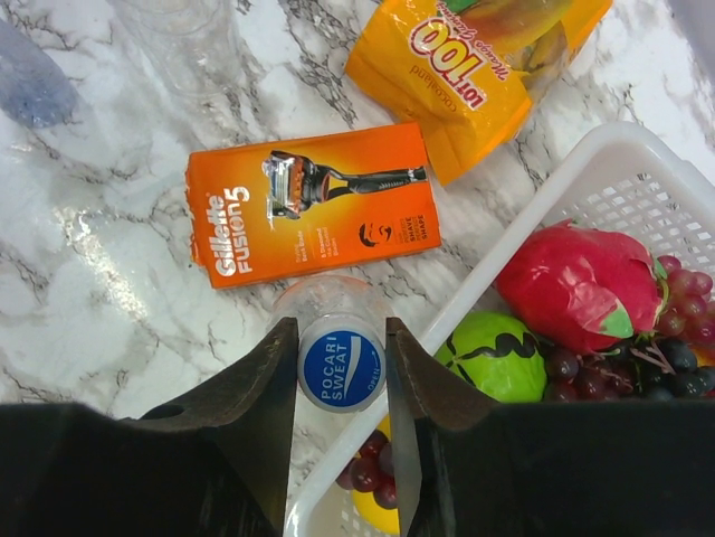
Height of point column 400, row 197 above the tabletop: 2.2 cm
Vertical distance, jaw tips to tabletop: 20.3 cm
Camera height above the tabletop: 35.1 cm
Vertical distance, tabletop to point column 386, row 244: 2.4 cm
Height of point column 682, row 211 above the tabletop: 9.0 cm
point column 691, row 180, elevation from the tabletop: 10.5 cm
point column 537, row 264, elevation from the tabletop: 7.9 cm
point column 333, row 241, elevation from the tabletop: 2.4 cm
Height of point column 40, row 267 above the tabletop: 0.0 cm
